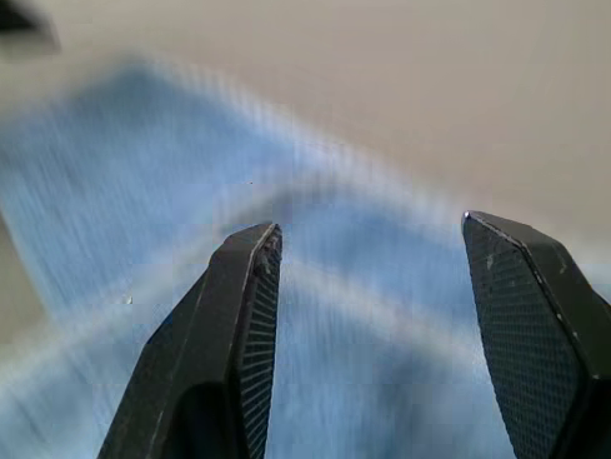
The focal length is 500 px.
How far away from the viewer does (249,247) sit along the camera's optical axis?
8.2cm

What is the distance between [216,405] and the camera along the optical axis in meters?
0.06

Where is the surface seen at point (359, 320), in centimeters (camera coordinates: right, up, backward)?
(1.6, -2.6, -14.3)

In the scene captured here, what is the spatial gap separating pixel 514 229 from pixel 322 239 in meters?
0.09

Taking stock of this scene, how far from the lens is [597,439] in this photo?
0.199 feet

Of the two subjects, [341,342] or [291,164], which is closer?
[341,342]

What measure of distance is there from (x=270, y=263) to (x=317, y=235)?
81mm

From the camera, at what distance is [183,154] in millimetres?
219

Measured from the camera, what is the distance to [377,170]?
0.614 feet

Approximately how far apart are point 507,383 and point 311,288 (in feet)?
0.27

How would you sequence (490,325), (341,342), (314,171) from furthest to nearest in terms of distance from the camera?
(314,171), (341,342), (490,325)

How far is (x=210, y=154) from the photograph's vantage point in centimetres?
21.4

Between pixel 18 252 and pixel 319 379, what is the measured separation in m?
0.14

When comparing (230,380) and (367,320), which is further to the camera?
(367,320)

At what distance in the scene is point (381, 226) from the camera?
16.5 cm

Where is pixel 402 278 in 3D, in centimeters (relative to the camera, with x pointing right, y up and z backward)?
(3.0, -1.5, -14.9)

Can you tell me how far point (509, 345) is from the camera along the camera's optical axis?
0.08m

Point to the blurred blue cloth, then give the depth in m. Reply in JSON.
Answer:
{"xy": [370, 405], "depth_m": 0.126}
